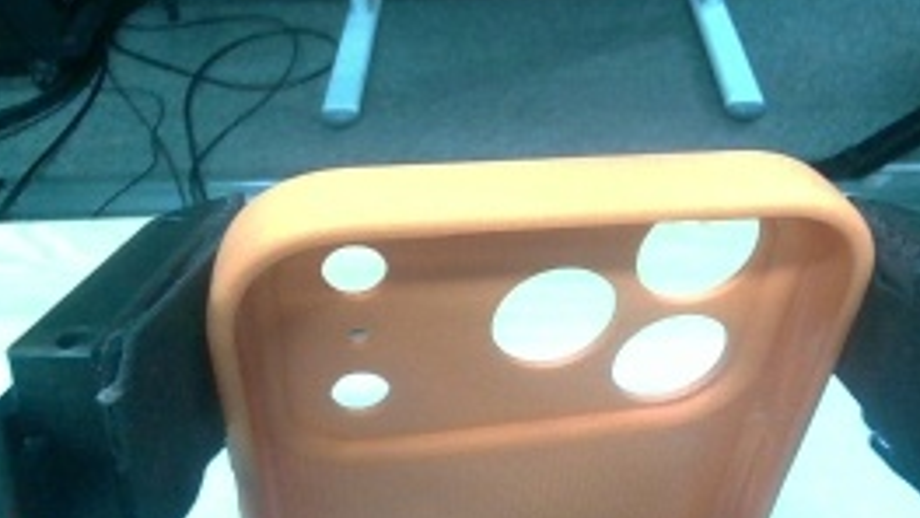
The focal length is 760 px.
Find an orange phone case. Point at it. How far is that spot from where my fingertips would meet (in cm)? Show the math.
Where the fingertips would meet: pixel (520, 245), depth: about 11.2 cm
Orange phone case: pixel (606, 369), depth: about 9.4 cm
Ahead = object depth - fingertip depth = 9.4 - 11.2 = -1.8 cm
Right of the fingertips: about 0.9 cm
Down from the fingertips: about 1.4 cm
Distance = sqrt(ahead^2 + right^2 + down^2) = sqrt((-1.8)^2 + 0.9^2 + 1.4^2) = 2.5 cm
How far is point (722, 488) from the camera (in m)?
0.116
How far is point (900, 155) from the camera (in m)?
1.197
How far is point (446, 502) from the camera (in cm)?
10.5
